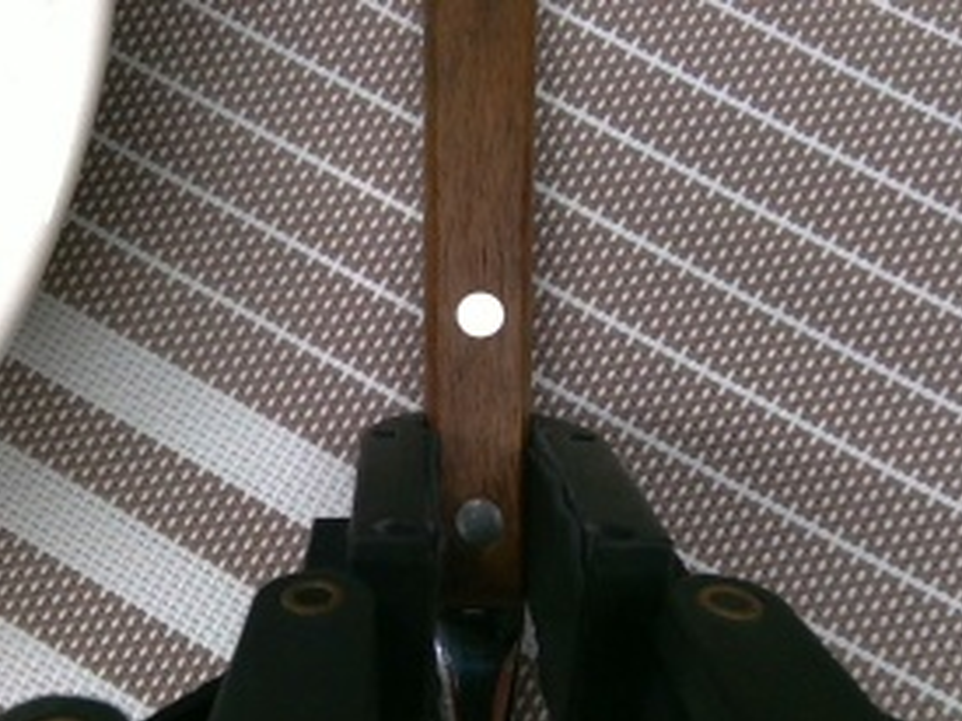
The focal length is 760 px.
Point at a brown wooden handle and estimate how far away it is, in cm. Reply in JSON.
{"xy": [481, 120], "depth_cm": 8.6}
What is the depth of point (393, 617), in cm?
7.0
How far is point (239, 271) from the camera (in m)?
0.115
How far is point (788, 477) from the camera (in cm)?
11.1
